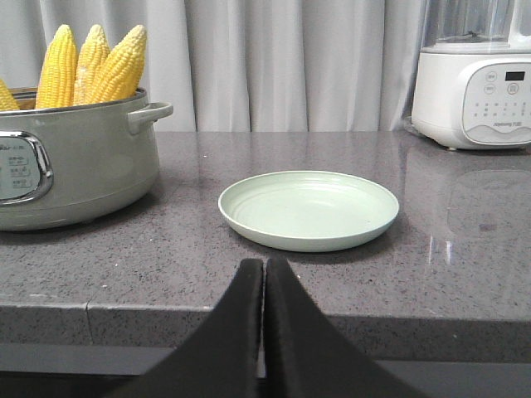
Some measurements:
How long is a straight line from the fingertips to the white plate? Report lengths in inches. Digits only. -> 14.0
lateral delta fingertips to the pot
Report lengths in inches. Digits only. Positive means right. -> -7.3
Along the direction of approach, how far does the pot lie ahead of the tips? Report lengths in inches. Digits only. -> 11.9
